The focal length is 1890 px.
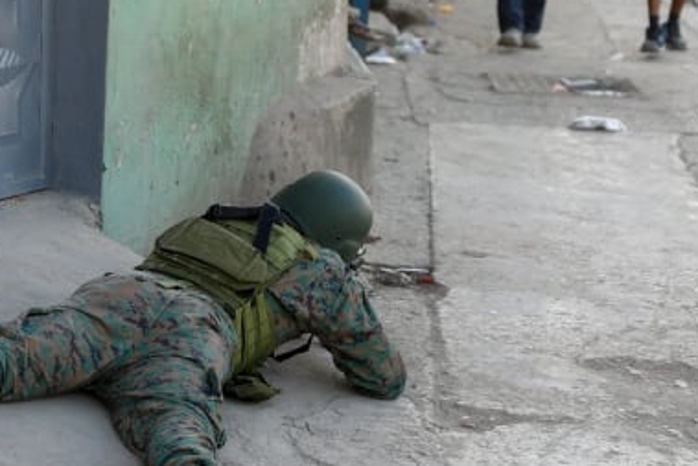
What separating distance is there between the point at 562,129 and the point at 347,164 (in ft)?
6.98

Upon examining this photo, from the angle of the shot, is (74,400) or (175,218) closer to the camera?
(74,400)

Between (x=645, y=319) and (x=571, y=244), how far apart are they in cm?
90

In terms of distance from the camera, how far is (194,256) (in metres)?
4.40

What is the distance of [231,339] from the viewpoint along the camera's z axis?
4.21m

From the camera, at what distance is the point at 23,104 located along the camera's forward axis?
5162mm

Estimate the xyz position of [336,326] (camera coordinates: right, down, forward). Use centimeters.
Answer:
(-3, 22, 452)

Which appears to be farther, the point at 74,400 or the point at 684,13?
the point at 684,13

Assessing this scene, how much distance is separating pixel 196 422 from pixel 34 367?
37cm

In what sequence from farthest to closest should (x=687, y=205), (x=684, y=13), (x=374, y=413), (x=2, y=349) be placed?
(x=684, y=13) > (x=687, y=205) > (x=374, y=413) > (x=2, y=349)

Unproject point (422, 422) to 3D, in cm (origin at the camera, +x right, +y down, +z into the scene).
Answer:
(18, 46, 460)

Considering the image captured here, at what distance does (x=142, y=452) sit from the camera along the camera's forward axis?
12.6 ft

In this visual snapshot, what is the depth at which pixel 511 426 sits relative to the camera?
15.3 feet

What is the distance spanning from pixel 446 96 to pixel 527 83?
2.09 feet

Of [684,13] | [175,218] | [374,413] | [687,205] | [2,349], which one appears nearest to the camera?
[2,349]

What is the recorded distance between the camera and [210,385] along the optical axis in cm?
401

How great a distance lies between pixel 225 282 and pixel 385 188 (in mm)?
3001

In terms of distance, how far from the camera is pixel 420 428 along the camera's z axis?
456 cm

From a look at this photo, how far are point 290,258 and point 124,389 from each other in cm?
65

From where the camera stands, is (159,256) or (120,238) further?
(120,238)

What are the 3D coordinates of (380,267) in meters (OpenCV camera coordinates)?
(0.10, 0.11, 6.14)

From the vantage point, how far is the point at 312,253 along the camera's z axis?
14.9 feet

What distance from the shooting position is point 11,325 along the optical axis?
4015 mm
